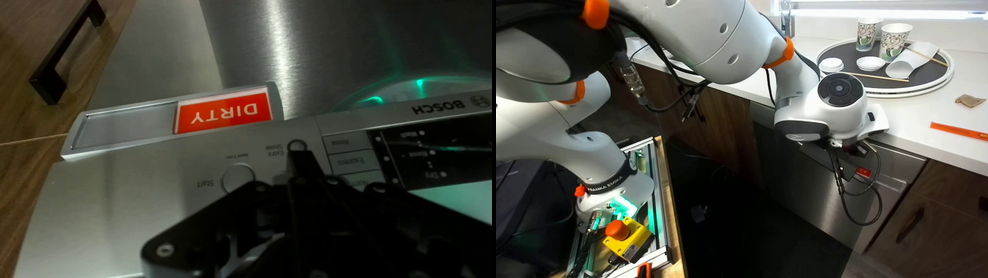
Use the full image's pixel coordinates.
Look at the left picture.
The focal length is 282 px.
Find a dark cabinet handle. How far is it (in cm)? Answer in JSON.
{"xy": [57, 51], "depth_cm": 33.0}
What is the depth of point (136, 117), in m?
0.24
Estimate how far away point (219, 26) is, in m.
0.35
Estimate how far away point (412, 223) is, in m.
0.11
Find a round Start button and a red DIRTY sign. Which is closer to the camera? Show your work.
Round Start button: pixel (239, 178), depth ≈ 18.2 cm
Red DIRTY sign: pixel (223, 111), depth ≈ 23.2 cm
Compare the depths: 18.2 < 23.2
Closer: round Start button
